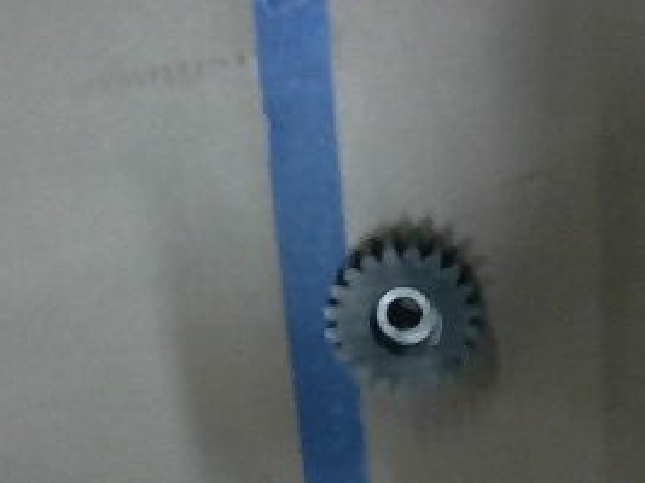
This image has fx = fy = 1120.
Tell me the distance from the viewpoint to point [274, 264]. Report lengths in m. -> 0.163 meters.
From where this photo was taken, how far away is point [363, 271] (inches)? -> 6.0 inches.
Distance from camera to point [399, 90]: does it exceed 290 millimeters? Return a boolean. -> False
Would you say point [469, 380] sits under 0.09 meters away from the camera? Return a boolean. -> False
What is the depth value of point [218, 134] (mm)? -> 160 millimeters.
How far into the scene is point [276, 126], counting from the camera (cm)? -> 15.9 centimeters.
